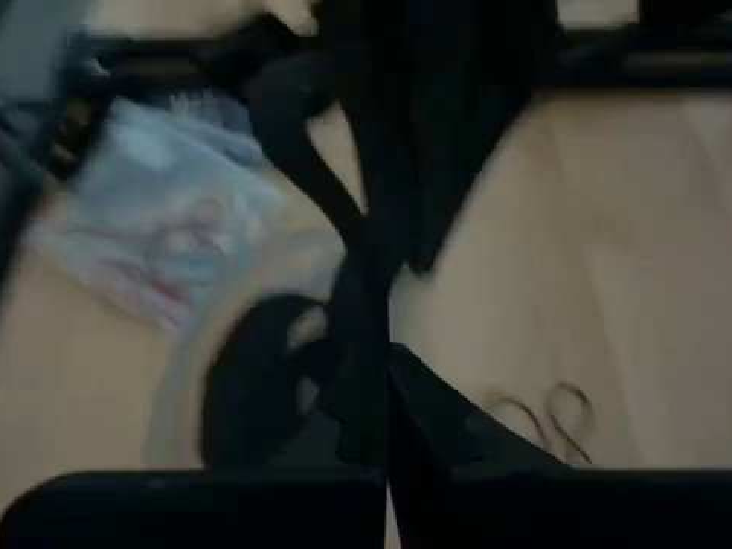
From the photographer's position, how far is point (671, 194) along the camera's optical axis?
1.438 ft

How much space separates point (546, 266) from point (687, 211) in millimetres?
138

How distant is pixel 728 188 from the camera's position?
1.449 feet

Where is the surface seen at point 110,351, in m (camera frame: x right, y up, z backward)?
(-0.192, -0.058, -0.358)

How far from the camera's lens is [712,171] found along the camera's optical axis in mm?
451

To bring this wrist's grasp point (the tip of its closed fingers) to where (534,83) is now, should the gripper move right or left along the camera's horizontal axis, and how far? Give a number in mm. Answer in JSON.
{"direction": "right", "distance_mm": 48}

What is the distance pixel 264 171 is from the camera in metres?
0.431

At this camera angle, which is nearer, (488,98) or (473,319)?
(488,98)

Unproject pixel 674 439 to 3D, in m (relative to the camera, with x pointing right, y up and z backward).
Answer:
(0.205, -0.110, -0.336)

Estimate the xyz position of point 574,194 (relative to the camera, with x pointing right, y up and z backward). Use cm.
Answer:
(17.9, 6.9, -43.6)

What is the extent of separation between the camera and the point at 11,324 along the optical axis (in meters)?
0.367

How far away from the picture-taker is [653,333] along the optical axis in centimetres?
37.5

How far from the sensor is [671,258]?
1.333 ft

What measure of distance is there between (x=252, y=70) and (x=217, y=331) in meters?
0.226

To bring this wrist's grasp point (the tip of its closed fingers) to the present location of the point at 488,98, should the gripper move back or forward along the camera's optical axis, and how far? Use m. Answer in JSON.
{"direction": "forward", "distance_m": 0.042}

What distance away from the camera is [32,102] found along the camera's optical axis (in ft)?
5.034

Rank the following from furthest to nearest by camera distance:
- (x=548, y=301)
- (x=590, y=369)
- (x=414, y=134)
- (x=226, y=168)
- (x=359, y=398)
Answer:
(x=226, y=168) > (x=548, y=301) > (x=590, y=369) > (x=414, y=134) > (x=359, y=398)

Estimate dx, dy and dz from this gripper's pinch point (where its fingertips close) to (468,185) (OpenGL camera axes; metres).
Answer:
(0.027, 0.047, -0.041)

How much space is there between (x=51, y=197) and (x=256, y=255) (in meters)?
0.197

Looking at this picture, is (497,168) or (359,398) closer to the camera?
(359,398)

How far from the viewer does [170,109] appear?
448 mm

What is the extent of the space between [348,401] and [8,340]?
0.395 metres

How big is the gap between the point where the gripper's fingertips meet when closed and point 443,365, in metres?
0.259

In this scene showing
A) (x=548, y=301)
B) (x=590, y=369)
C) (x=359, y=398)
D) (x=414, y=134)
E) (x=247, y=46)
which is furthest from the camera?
(x=548, y=301)

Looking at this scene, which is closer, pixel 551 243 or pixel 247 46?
pixel 247 46

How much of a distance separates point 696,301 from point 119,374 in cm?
43.7

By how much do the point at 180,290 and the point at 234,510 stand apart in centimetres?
36.7
